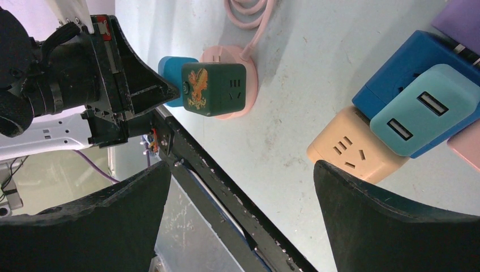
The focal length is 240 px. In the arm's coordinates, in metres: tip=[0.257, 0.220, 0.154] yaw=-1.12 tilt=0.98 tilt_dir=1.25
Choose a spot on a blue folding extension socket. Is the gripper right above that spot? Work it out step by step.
Blue folding extension socket: at (422, 53)
Going straight down, the gripper lands at: (316, 138)
Error right in the picture ≈ 0.064 m
Error up in the picture ≈ 0.066 m
Picture right, in the arm's axes = (cos(yaw), sin(yaw)) = (cos(-1.12), sin(-1.12)) = (0.436, -0.900)
Picture up, in the arm's axes = (-sin(yaw), cos(yaw)) = (0.900, 0.436)
Move = error right * picture right + error up * picture up = 0.064 * (0.436, -0.900) + 0.066 * (0.900, 0.436) = (0.087, -0.029) m
New position = tip + move = (0.257, 0.220) + (0.087, -0.029) = (0.344, 0.191) m
Distance to move = sqrt(0.087^2 + (-0.029)^2) = 0.092 m
Lined up (within 0.02 m)? 0.092 >= 0.02, so no
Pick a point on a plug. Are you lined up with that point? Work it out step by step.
Plug: at (347, 145)
Going straight down, the gripper lands at: (316, 138)
Error right in the picture ≈ 0.028 m
Error up in the picture ≈ 0.001 m
Picture right, in the arm's axes = (cos(yaw), sin(yaw)) = (cos(-1.12), sin(-1.12)) = (0.436, -0.900)
Picture up, in the arm's axes = (-sin(yaw), cos(yaw)) = (0.900, 0.436)
Move = error right * picture right + error up * picture up = 0.028 * (0.436, -0.900) + 0.001 * (0.900, 0.436) = (0.013, -0.025) m
New position = tip + move = (0.257, 0.220) + (0.013, -0.025) = (0.270, 0.195) m
Distance to move = sqrt(0.013^2 + (-0.025)^2) = 0.028 m
Lined up (within 0.02 m)? 0.028 >= 0.02, so no
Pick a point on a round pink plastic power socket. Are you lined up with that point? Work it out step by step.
Round pink plastic power socket: at (217, 54)
Going straight down, the gripper lands at: (316, 138)
Error right in the picture ≈ -0.168 m
Error up in the picture ≈ 0.078 m
Picture right, in the arm's axes = (cos(yaw), sin(yaw)) = (cos(-1.12), sin(-1.12)) = (0.436, -0.900)
Picture up, in the arm's axes = (-sin(yaw), cos(yaw)) = (0.900, 0.436)
Move = error right * picture right + error up * picture up = -0.168 * (0.436, -0.900) + 0.078 * (0.900, 0.436) = (-0.003, 0.185) m
New position = tip + move = (0.257, 0.220) + (-0.003, 0.185) = (0.254, 0.405) m
Distance to move = sqrt((-0.003)^2 + 0.185^2) = 0.185 m
Lined up (within 0.02 m)? 0.185 >= 0.02, so no
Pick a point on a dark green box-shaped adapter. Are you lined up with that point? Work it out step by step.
Dark green box-shaped adapter: at (214, 80)
Going straight down, the gripper lands at: (316, 138)
Error right in the picture ≈ -0.109 m
Error up in the picture ≈ 0.046 m
Picture right, in the arm's axes = (cos(yaw), sin(yaw)) = (cos(-1.12), sin(-1.12)) = (0.436, -0.900)
Picture up, in the arm's axes = (-sin(yaw), cos(yaw)) = (0.900, 0.436)
Move = error right * picture right + error up * picture up = -0.109 * (0.436, -0.900) + 0.046 * (0.900, 0.436) = (-0.006, 0.118) m
New position = tip + move = (0.257, 0.220) + (-0.006, 0.118) = (0.251, 0.338) m
Distance to move = sqrt((-0.006)^2 + 0.118^2) = 0.118 m
Lined up (within 0.02 m)? 0.118 >= 0.02, so no
